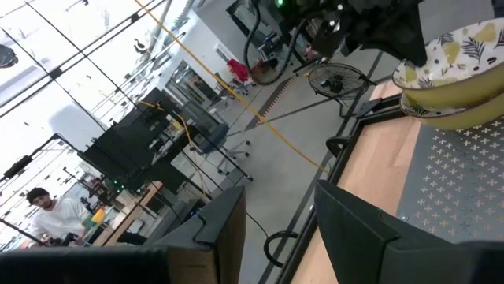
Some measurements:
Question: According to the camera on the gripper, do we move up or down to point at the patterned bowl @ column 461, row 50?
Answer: up

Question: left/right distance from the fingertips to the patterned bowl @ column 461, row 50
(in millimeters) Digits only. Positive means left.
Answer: -236

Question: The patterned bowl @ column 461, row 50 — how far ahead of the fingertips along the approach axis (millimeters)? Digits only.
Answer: 226

